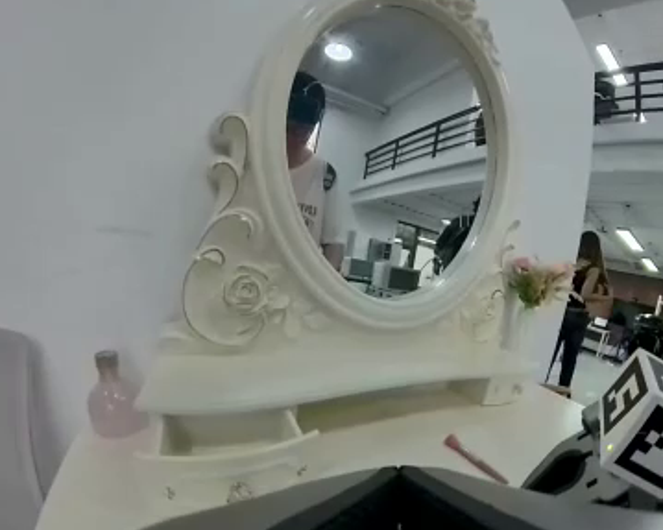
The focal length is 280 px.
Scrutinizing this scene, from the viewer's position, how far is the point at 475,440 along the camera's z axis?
34.0cm

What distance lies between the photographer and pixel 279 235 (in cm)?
40.1

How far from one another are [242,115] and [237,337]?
0.300 m

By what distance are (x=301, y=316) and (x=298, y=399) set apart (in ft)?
0.497

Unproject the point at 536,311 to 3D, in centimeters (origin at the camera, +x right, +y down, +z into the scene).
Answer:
(54.5, 10.3, 60.9)

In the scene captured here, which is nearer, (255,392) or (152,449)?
(152,449)

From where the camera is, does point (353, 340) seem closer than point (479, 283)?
Yes

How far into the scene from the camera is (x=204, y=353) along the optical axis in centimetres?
38.3

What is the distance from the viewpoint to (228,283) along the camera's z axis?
37.9 centimetres

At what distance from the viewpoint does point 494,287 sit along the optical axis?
1.882 feet

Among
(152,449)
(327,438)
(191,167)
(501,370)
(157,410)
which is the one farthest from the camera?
(501,370)

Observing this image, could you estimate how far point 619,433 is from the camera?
9.7 cm

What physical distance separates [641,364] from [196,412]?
0.403m

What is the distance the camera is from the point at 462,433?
1.193 ft

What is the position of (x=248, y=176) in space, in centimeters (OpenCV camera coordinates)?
(-11.2, -12.0, 38.6)

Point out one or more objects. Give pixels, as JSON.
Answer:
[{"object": "oval mirror", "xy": [390, 141]}]

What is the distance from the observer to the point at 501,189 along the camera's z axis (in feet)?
1.798

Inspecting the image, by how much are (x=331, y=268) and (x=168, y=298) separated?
244 millimetres
